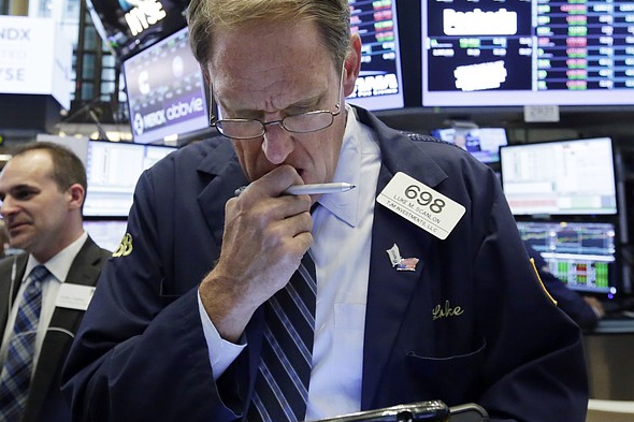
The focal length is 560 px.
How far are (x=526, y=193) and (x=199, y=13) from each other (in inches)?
119

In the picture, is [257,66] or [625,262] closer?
[257,66]

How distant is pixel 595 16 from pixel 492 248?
2.74 metres

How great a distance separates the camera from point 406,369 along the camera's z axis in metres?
0.88

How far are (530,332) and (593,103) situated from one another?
107 inches

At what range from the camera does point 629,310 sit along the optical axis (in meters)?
3.31

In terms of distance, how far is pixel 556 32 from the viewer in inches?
124

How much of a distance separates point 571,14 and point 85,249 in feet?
9.04

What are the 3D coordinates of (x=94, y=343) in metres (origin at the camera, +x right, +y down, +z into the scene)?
(-0.35, 0.21, 0.86)

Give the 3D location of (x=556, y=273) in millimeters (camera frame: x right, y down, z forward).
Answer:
(1418, 371, 3404)

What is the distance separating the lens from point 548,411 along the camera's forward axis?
865 mm

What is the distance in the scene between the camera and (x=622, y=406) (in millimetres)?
2045

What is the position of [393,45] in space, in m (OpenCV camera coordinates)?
(0.42, -0.91, 3.14)

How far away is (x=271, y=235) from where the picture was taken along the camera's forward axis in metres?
0.77

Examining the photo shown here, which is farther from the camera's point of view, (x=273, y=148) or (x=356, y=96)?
(x=356, y=96)

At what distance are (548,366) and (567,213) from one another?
2.75 meters

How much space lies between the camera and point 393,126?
12.0ft

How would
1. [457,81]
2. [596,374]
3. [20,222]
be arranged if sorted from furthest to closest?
[457,81]
[596,374]
[20,222]

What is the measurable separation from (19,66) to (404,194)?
9.74 metres

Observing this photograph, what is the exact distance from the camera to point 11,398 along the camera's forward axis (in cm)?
164

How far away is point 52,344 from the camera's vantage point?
1673 millimetres

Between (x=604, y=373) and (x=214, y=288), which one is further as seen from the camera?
(x=604, y=373)

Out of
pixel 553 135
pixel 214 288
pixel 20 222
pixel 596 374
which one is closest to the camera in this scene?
pixel 214 288
